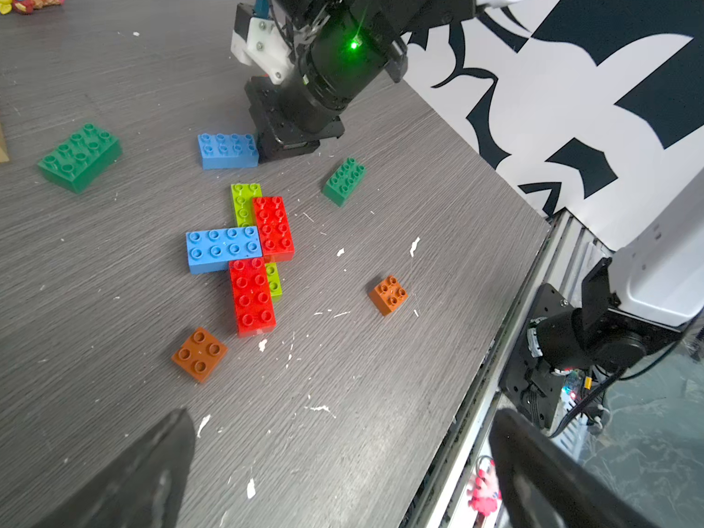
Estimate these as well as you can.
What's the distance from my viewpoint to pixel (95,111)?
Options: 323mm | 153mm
323mm
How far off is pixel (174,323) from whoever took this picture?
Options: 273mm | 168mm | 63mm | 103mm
273mm
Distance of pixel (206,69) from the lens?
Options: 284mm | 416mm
416mm
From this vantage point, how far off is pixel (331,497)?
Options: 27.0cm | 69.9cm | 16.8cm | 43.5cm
27.0cm
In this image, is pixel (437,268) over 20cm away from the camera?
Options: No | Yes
Yes
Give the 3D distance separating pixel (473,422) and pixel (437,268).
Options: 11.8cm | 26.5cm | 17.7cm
17.7cm
